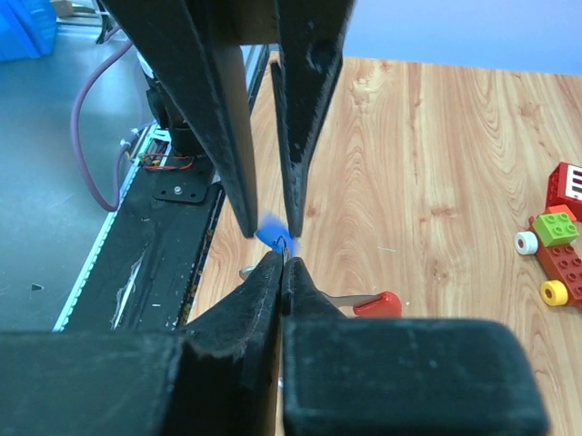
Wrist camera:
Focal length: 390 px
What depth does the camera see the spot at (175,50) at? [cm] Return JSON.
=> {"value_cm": 9.9}
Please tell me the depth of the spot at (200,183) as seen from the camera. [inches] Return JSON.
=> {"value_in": 20.6}
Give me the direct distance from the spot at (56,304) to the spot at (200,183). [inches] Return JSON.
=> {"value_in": 8.6}
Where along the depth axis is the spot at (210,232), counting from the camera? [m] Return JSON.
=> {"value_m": 0.494}
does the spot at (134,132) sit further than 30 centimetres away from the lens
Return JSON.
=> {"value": true}
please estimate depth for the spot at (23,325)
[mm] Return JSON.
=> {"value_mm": 425}
